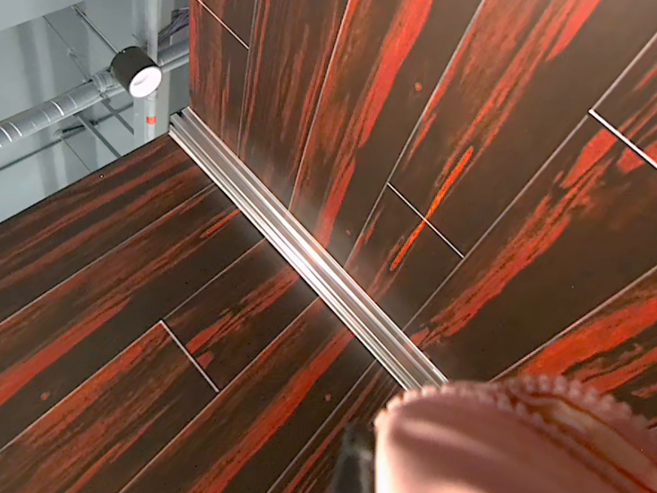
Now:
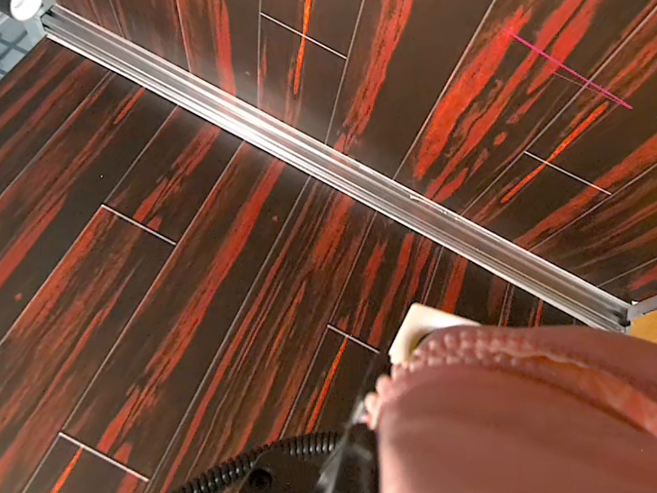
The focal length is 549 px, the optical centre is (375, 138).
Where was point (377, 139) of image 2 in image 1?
[464, 349]
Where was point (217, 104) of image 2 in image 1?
[304, 250]
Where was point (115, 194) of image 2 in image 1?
[177, 313]
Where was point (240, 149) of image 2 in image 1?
[312, 305]
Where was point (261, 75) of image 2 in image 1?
[362, 240]
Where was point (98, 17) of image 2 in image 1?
[222, 131]
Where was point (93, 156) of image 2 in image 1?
[169, 264]
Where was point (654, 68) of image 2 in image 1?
out of view
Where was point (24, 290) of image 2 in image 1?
[52, 391]
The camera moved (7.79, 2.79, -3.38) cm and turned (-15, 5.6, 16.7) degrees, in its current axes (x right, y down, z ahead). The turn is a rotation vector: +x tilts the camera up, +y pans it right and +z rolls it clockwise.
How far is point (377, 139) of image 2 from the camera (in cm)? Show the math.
In image 1: (464, 349)
Lens distortion: small, but non-square pixels can throw off triangulation
Estimated depth ≈ 74.3 cm
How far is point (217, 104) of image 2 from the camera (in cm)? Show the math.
In image 1: (304, 250)
Lens distortion: small, but non-square pixels can throw off triangulation
Estimated depth ≈ 81.8 cm
